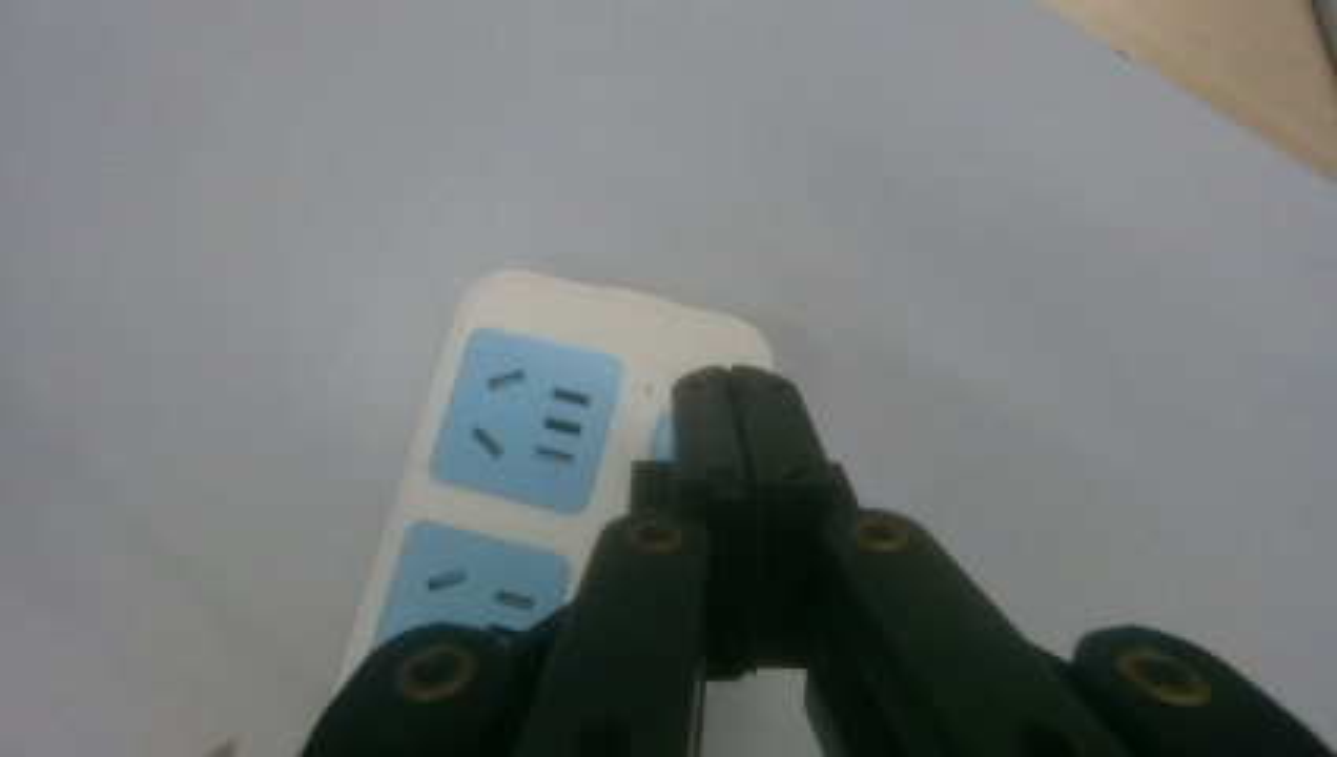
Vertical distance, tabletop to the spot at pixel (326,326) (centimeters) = 0.0
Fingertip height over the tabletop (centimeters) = 6.3
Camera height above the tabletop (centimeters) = 17.3
